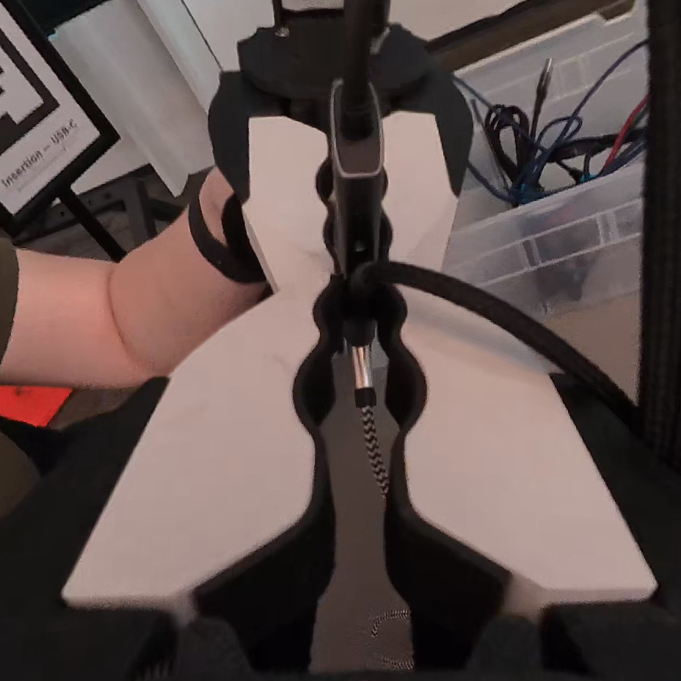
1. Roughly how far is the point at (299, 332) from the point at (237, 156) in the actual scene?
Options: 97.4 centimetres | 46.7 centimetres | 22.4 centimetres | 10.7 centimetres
10.7 centimetres
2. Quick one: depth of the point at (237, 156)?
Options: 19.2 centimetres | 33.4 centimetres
19.2 centimetres
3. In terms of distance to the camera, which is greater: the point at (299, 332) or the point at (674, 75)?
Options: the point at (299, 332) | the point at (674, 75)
the point at (299, 332)
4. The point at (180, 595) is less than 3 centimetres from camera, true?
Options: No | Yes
No
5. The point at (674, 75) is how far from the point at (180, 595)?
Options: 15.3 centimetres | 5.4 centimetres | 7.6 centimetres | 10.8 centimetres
7.6 centimetres
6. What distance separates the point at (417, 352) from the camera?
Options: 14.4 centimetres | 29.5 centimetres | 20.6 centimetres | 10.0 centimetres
10.0 centimetres
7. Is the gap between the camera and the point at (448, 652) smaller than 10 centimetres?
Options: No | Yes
No
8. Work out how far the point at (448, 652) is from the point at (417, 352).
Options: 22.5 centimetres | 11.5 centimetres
22.5 centimetres
